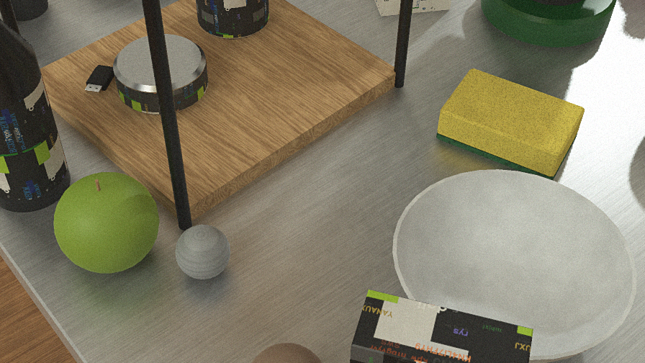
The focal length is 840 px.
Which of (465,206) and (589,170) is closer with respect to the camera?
(465,206)

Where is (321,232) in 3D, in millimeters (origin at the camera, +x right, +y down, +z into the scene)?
(-1, 43, 700)

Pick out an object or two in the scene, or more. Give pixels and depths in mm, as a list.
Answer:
- ball (202, 251): 636 mm
- sponge (510, 124): 745 mm
- plug (99, 79): 793 mm
- can (142, 79): 752 mm

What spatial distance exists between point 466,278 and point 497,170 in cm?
9.1

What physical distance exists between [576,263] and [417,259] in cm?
12.5

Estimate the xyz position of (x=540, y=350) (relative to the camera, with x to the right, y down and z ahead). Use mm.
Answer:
(158, 123, 610)

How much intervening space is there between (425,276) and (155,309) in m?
0.209

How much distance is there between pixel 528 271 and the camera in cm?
67.1

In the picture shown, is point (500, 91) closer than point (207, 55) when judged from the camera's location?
Yes

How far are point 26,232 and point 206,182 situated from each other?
15.4 cm

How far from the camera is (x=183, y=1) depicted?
89.9 cm

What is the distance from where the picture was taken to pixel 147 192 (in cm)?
65.4

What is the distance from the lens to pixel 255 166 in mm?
731

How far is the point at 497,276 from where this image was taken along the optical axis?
2.189 feet

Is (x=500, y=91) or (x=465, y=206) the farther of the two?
(x=500, y=91)

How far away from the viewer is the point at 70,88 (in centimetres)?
79.6

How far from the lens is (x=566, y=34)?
2.841 feet

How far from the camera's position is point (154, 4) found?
54.0 centimetres
